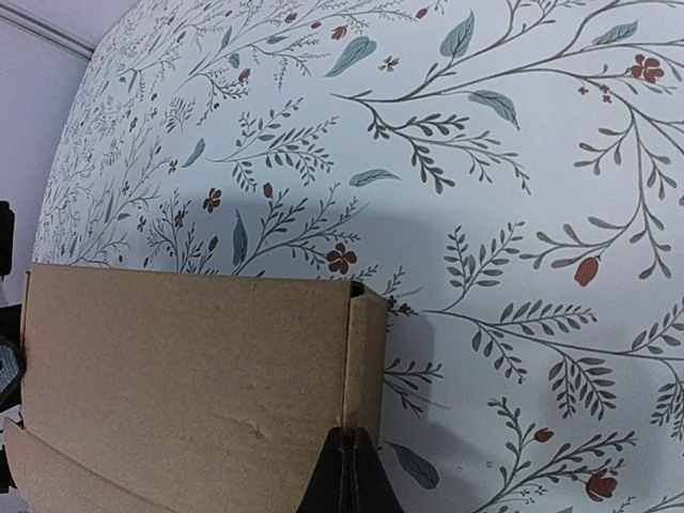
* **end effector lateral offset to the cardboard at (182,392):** Left by 6 centimetres
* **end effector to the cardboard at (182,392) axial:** 2 centimetres
